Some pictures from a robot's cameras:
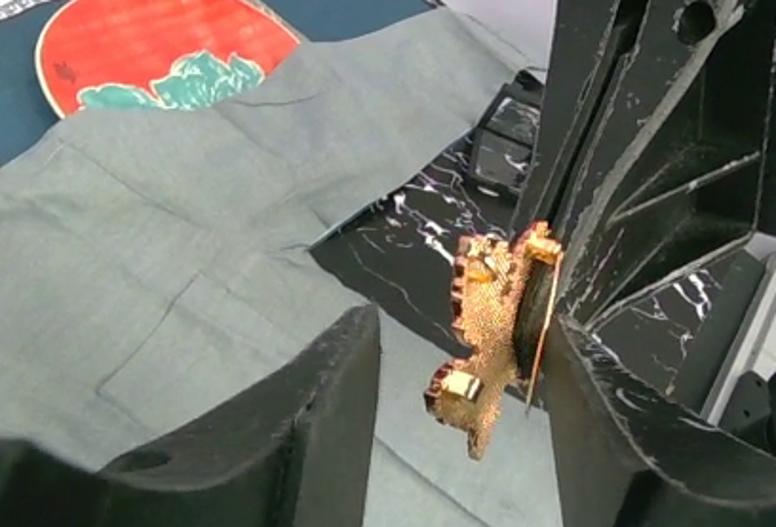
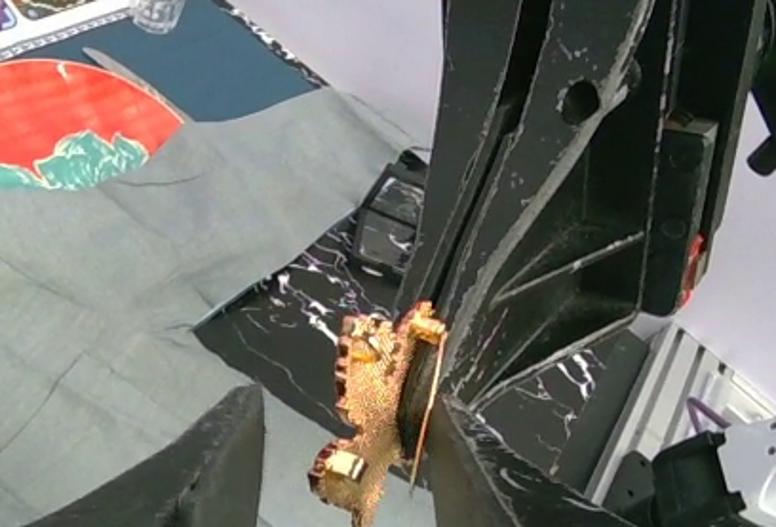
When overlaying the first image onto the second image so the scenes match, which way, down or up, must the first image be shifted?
down
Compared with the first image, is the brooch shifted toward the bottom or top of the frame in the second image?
bottom
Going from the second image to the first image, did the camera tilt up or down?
down
